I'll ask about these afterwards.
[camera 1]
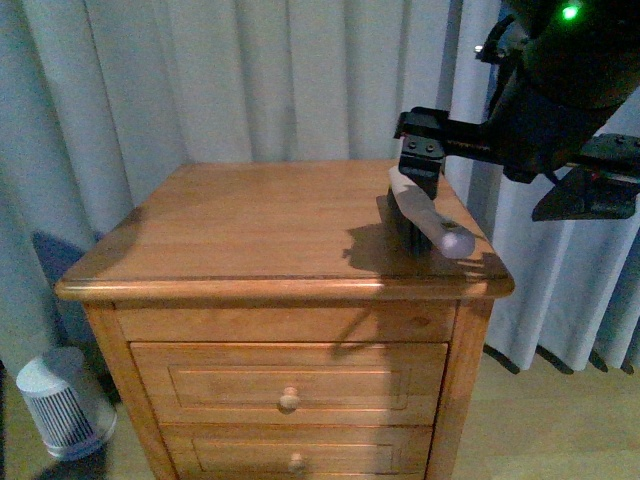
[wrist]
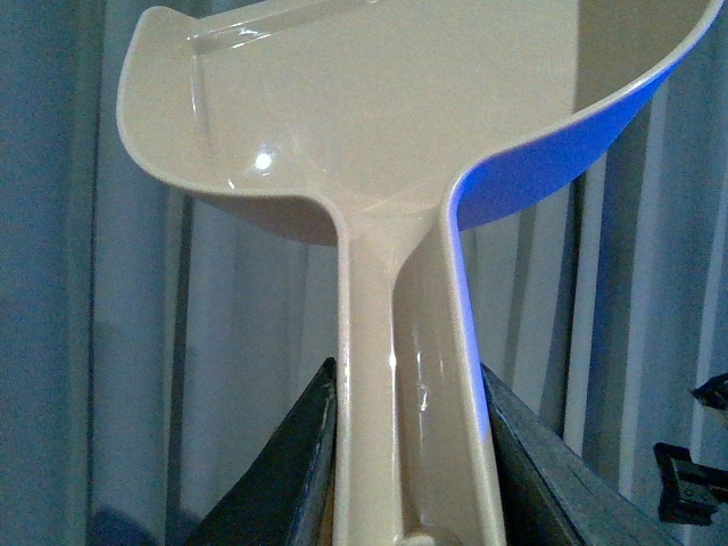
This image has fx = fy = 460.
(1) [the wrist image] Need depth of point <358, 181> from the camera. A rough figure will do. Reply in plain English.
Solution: Depth: 7 in.
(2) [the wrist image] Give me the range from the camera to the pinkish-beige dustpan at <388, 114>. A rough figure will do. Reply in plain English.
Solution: 8 in from the camera.
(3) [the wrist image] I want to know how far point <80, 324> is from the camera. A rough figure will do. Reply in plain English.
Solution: Somewhere near 26 in.
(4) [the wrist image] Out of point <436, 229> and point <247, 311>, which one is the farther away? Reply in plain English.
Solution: The more distant is point <247, 311>.
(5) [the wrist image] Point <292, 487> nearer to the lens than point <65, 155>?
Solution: yep
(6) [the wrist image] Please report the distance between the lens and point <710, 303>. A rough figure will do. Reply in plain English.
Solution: 28 in or so.
